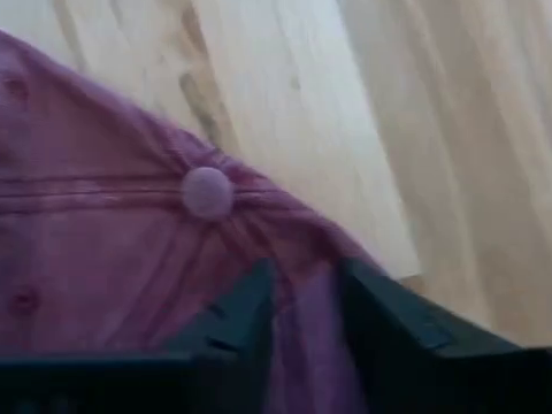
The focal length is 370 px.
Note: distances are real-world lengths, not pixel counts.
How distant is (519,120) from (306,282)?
79 millimetres

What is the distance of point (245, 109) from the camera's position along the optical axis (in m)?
0.127

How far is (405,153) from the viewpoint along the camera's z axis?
0.117 m

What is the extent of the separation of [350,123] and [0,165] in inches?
4.53

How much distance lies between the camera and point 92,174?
0.393 ft

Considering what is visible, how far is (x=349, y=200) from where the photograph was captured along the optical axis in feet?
0.400

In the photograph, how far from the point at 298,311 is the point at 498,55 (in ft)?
0.310

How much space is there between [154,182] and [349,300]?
69 millimetres

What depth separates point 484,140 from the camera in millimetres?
112

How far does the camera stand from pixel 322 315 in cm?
10.5

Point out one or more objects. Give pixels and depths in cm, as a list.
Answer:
- maroon cap [52,219]: 11.9 cm

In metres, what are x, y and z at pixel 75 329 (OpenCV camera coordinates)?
(-0.063, 0.038, 0.116)

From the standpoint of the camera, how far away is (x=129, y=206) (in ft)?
0.386

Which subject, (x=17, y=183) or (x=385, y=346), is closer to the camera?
(x=385, y=346)

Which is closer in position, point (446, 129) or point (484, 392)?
point (484, 392)

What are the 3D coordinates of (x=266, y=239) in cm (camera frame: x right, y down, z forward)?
(-0.3, 1.0, 11.1)

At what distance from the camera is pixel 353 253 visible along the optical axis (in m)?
0.108
